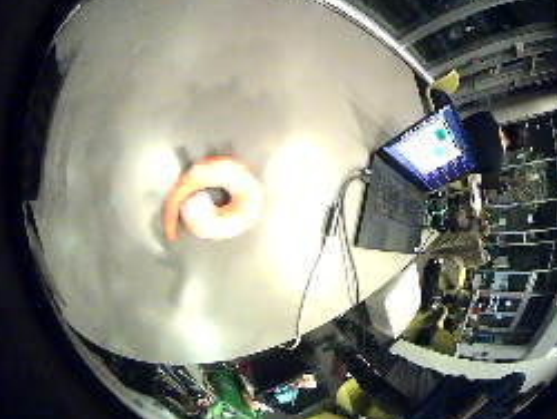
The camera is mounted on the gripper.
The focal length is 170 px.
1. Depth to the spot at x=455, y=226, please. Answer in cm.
79.4 centimetres
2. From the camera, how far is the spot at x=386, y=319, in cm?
101.7 centimetres
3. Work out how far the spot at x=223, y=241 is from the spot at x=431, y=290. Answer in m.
2.578 metres
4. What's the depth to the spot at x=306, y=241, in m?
0.320 metres
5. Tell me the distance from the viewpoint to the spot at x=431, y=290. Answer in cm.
151.1 centimetres
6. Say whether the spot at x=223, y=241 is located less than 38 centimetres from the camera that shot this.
yes
